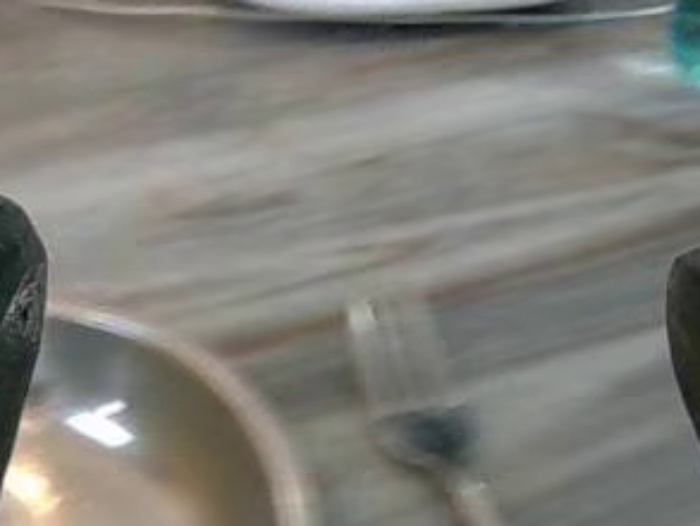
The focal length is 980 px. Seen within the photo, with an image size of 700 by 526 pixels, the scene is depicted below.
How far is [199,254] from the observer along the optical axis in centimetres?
31.3

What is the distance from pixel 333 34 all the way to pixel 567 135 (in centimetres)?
14.2

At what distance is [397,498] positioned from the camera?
230mm

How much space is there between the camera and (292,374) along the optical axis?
0.265 m

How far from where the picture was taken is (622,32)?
47.6 cm

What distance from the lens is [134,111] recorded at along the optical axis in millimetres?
402

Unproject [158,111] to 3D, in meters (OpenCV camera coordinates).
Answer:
(-0.081, -0.064, 0.402)

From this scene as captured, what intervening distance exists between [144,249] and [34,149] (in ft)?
0.294

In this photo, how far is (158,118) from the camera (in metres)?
0.396

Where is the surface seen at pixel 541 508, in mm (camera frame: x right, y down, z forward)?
(44, 56, 229)

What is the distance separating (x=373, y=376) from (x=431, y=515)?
4.8 cm

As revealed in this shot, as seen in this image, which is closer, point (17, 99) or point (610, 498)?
point (610, 498)

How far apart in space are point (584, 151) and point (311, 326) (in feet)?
0.492

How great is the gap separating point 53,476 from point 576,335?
5.83 inches

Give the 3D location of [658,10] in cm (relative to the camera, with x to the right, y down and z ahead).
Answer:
(15.6, -12.8, 49.3)

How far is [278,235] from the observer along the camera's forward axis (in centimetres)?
32.4

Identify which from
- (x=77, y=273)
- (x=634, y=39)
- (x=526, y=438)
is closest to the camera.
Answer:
(x=526, y=438)

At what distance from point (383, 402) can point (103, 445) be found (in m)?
0.072

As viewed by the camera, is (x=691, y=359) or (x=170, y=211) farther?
(x=170, y=211)

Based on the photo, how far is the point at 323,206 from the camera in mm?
339

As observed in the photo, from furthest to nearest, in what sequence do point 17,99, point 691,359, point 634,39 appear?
point 634,39 > point 17,99 > point 691,359

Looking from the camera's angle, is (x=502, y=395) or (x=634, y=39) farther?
(x=634, y=39)

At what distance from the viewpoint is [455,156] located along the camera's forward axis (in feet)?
1.215
